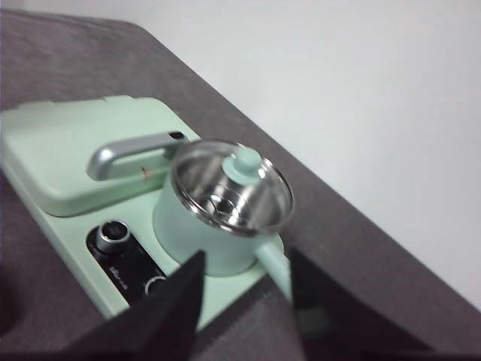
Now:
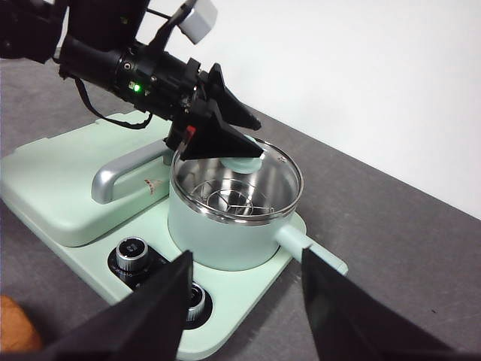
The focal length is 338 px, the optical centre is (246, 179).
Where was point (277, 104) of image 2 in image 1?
[279, 125]
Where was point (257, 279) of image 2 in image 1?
[227, 288]
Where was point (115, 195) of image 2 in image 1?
[110, 174]
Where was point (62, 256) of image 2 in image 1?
[41, 223]
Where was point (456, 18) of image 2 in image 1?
[463, 89]
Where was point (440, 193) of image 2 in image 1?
[411, 246]
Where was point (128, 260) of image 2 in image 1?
[108, 242]
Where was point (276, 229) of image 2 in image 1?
[258, 243]
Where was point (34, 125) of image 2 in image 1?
[39, 86]
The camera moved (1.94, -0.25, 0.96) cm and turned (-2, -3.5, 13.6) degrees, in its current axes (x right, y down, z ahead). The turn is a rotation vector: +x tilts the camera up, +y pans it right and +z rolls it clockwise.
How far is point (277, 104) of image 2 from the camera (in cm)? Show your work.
In image 1: (279, 125)
Lens distortion: small
With the camera's turn undone = (279, 125) rotated by (2, 3.5, -13.6) degrees = (285, 104)
Disparity in x = 285 - 277 = 8 px, too small to triangulate
Depth ≈ 81.5 cm
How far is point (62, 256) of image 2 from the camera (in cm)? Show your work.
In image 1: (41, 223)
Lens distortion: small
With the camera's turn undone = (41, 223) rotated by (2, 3.5, -13.6) degrees = (83, 253)
Disparity in x = 83 - 62 = 21 px
Pixels from centre = 83 - 246 = -163 px
Depth = (focal length × move right - pixels from centre × move ahead) / disparity = (338 × 1.94 - (-163) × 0.96) / 21 = (655.72 - (-156.48)) / 21 = 812.2 / 21 = 38.7 cm
